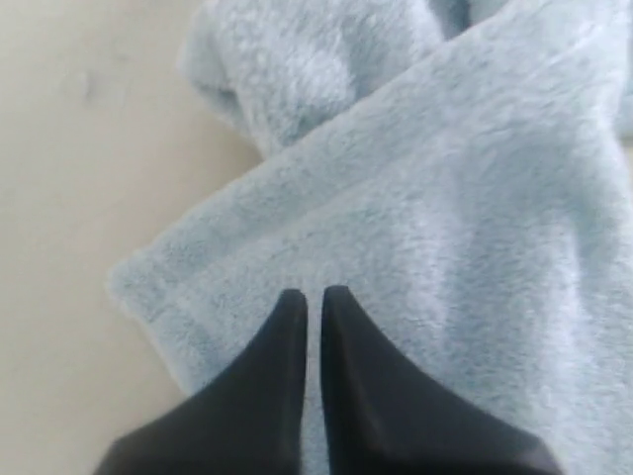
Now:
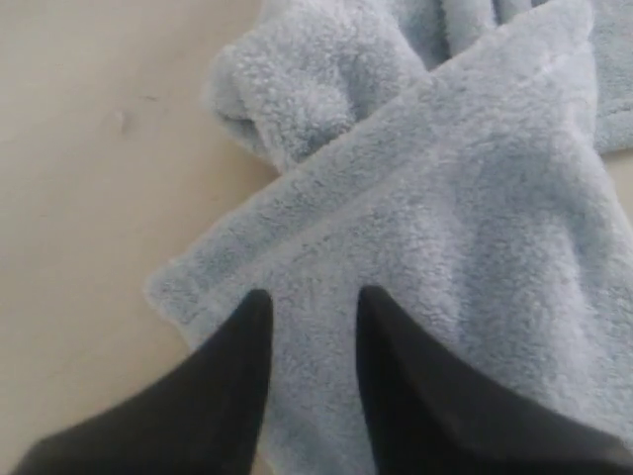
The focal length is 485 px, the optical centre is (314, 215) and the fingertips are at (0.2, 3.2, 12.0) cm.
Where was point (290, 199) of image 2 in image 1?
[273, 189]
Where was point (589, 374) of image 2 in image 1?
[574, 382]
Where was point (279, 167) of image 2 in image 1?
[263, 151]
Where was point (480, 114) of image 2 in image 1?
[500, 96]
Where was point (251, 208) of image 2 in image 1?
[229, 197]
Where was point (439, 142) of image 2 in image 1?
[449, 129]
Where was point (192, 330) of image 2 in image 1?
[157, 328]
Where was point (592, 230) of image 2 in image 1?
[601, 231]
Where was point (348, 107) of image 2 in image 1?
[349, 81]
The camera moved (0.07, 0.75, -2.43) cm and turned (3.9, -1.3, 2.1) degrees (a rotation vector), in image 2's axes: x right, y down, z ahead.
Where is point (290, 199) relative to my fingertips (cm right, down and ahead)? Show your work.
In image 1: (273, 189)
Lens distortion: small
Corrected for the turn = (273, 189) rotated by (-3.9, 1.3, -2.1) degrees = (284, 223)
Disparity in y = 223 − 199 = 24 px
Pixels from centre = 223 − 215 = 8 px
Depth = (focal length × move down − pixels from centre × move ahead) / disparity = (485 × 0.75 − 8 × (-2.43)) / 24 = (363.75 − (-19.44)) / 24 = 383.19 / 24 = 16.0 cm
Right of the camera = (x − centre x) × depth / focal length = (290 − 314) × 16.0 / 485 = -0.8 cm
Down from the camera = (y − centre y) × depth / focal length = (199 − 215) × 16.0 / 485 = -0.5 cm
From the fingertips = (right, down, depth) − fingertips = (-0.8, -0.5, 16.0) − (0.2, 3.2, 12.0) = (-1.0, -3.7, 4.0) cm
Is that point where the fingertips would close? no
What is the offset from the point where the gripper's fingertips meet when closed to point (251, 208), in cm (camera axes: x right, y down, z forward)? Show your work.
In image 1: (229, 197)
Lens distortion: small
Corrected for the turn = (229, 197) rotated by (-3.9, 1.3, -2.1) degrees = (240, 233)
Disparity in y = 233 − 208 = 25 px
Pixels from centre = 233 − 215 = 18 px
Depth = (focal length × move down − pixels from centre × move ahead) / disparity = (485 × 0.75 − 18 × (-2.43)) / 25 = (363.75 − (-43.74)) / 25 = 407.49 / 25 = 16.3 cm
Right of the camera = (x − centre x) × depth / focal length = (251 − 314) × 16.3 / 485 = -2.1 cm
Down from the camera = (y − centre y) × depth / focal length = (208 − 215) × 16.3 / 485 = -0.2 cm
From the fingertips = (right, down, depth) − fingertips = (-2.1, -0.2, 16.3) − (0.2, 3.2, 12.0) = (-2.3, -3.4, 4.3) cm
Is that point where the fingertips would close? no
